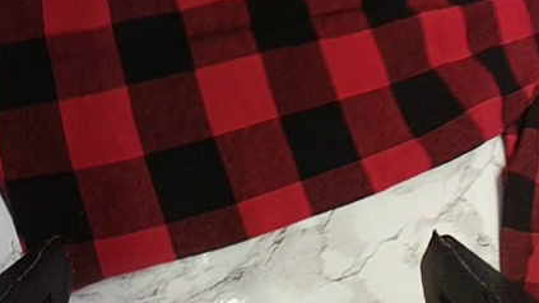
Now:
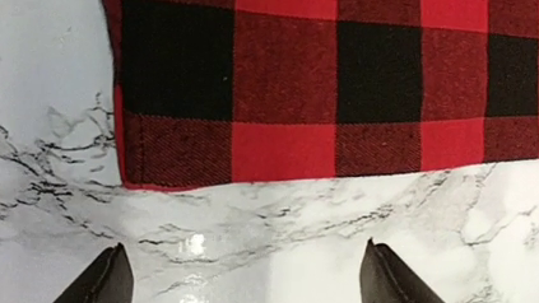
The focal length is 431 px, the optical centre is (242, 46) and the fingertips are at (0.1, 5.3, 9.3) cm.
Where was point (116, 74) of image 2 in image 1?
[16, 228]
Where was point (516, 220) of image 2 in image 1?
[382, 247]
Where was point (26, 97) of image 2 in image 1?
out of view
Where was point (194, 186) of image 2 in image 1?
[80, 286]
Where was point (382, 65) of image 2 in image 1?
[189, 174]
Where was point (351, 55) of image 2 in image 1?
[162, 174]
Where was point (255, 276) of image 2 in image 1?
out of view
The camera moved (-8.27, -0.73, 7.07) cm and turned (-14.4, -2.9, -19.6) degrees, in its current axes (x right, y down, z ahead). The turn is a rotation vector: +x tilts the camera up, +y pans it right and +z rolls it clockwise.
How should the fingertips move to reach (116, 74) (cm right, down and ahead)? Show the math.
Match in image 1: (16, 228)
Lens distortion: too large to triangulate
Depth by eye ≈ 13.9 cm
Right of the camera = (x − centre x) × depth / focal length = (116 − 242) × 13.9 / 431 = -4.1 cm
Down from the camera = (y − centre y) × depth / focal length = (74 − 46) × 13.9 / 431 = 0.9 cm
From the fingertips = (right, down, depth) − fingertips = (-4.1, 0.9, 13.9) − (0.1, 5.3, 9.3) = (-4.2, -4.4, 4.6) cm
If I closed now, would that point be between the fingertips? no
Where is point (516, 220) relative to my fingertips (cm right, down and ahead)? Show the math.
Match in image 1: (382, 247)
Lens distortion: too large to triangulate
Depth by eye ≈ 18.1 cm
Right of the camera ≈ 14.3 cm
Down from the camera ≈ 9.1 cm
From the fingertips = (right, down, depth) − fingertips = (14.3, 9.1, 18.1) − (0.1, 5.3, 9.3) = (14.2, 3.8, 8.8) cm
If I closed now, would that point be between the fingertips? no
